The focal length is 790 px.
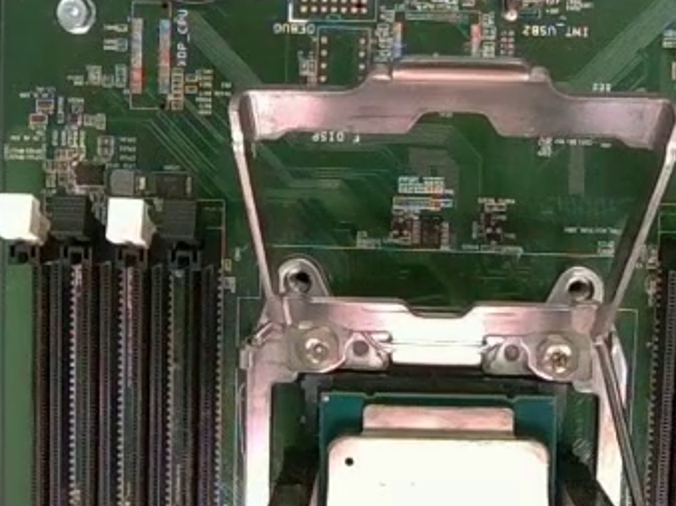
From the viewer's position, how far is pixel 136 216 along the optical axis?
0.146m

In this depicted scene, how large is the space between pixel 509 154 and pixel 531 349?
0.128ft

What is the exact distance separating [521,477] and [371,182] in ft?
0.210

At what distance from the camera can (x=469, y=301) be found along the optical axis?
0.524 feet

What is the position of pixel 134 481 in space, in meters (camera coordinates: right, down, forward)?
(-0.042, 0.047, 0.168)

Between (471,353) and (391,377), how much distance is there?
1.6 cm

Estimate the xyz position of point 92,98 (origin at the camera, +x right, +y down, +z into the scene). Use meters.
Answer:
(-0.050, -0.032, 0.163)

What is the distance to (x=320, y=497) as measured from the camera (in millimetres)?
153

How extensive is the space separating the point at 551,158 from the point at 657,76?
27 millimetres

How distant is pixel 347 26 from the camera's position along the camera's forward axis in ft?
0.513

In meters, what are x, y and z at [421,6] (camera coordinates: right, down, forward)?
(0.017, -0.049, 0.155)

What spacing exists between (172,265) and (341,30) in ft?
0.187

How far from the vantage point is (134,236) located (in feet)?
0.481

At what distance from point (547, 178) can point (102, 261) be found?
9.0cm

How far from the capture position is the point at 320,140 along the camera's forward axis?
0.159 metres

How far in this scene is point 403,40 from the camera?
0.510 feet

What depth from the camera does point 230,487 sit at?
167mm

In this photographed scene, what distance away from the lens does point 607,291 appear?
13.8cm
